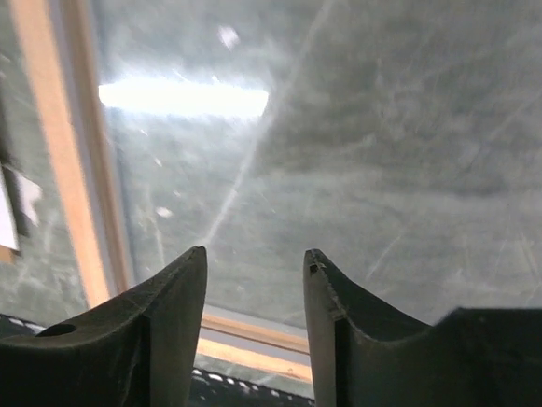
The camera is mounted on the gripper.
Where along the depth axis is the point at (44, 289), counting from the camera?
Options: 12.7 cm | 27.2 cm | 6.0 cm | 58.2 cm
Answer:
27.2 cm
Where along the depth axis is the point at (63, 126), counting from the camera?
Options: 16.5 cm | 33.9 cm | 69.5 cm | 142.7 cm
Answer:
16.5 cm
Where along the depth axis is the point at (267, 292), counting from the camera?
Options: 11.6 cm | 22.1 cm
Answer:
22.1 cm
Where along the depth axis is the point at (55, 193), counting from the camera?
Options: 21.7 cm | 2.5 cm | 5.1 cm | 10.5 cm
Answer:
21.7 cm
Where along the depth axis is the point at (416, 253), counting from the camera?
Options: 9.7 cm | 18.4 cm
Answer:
18.4 cm
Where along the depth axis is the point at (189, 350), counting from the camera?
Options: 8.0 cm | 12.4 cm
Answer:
12.4 cm
